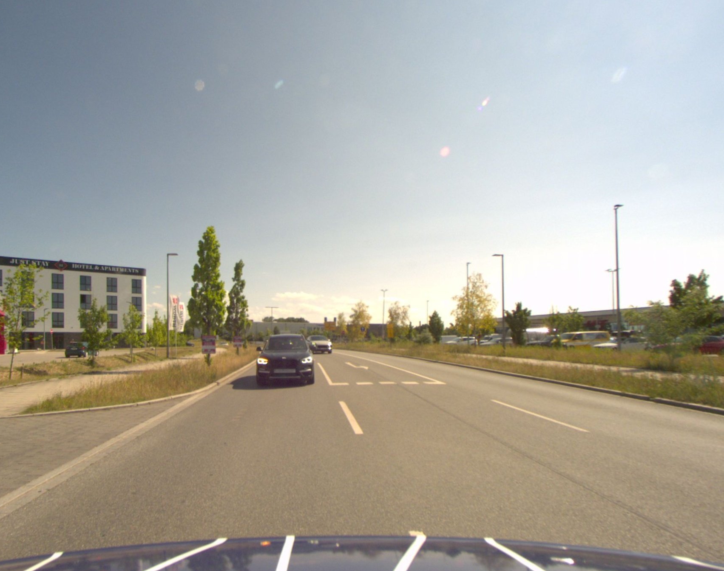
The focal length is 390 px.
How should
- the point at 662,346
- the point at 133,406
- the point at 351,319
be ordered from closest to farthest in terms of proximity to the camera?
the point at 133,406 < the point at 662,346 < the point at 351,319

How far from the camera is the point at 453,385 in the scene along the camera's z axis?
512 inches

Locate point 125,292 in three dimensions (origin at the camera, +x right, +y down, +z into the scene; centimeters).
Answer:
(-4177, 73, 6237)

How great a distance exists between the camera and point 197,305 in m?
17.5

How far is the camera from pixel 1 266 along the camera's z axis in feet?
168

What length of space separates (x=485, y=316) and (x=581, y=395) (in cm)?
2510

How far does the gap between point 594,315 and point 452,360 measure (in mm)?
71024

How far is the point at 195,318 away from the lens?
54.5 feet

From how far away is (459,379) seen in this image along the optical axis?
15140 millimetres

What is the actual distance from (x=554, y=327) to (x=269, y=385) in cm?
2970

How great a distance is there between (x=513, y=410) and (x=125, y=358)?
121 feet

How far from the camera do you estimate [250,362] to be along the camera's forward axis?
2136 centimetres

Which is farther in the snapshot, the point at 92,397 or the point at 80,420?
the point at 92,397

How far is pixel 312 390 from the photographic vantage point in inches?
447

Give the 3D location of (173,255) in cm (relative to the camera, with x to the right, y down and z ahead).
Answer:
(-1272, -212, 2466)

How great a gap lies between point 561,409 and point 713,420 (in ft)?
8.16

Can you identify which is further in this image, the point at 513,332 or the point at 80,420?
the point at 513,332

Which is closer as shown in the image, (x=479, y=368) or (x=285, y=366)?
(x=285, y=366)

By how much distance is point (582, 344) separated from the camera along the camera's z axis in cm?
3893

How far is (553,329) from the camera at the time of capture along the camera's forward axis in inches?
1395

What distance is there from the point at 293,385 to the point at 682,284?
80.7 ft

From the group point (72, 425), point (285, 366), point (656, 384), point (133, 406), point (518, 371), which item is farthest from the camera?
point (518, 371)

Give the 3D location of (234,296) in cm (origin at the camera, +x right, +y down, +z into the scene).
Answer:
(-970, 75, 2806)
